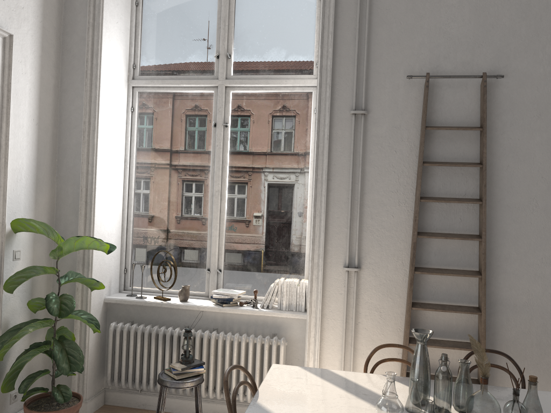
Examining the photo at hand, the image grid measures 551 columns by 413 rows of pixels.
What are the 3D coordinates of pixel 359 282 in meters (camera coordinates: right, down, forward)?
(0.62, 0.53, 3.55)

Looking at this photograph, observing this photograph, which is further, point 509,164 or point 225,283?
point 225,283

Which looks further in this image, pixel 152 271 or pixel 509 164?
pixel 152 271

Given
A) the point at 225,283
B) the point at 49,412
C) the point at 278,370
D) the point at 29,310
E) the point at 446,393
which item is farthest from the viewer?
the point at 225,283

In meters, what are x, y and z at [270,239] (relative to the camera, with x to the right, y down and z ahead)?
(-0.04, 0.25, 4.19)

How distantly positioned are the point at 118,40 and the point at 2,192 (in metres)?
1.67

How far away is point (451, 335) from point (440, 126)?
151cm

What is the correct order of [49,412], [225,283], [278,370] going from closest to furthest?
[278,370]
[49,412]
[225,283]

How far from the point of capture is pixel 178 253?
433 centimetres

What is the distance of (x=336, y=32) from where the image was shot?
359 cm

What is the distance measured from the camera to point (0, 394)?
3460mm

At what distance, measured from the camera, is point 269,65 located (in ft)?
13.8

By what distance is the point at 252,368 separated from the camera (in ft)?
12.6

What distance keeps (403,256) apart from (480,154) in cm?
91

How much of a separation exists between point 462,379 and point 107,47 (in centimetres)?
361

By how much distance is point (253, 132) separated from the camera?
4.22m

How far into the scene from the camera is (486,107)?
3308mm

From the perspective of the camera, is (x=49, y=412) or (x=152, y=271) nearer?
(x=49, y=412)

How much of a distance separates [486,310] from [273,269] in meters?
1.72

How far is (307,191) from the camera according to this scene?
4.13m

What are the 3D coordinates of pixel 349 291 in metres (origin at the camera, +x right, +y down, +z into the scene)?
(0.55, 0.61, 3.56)

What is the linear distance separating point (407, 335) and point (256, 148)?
1990 millimetres

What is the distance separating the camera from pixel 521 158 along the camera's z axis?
3.36 m
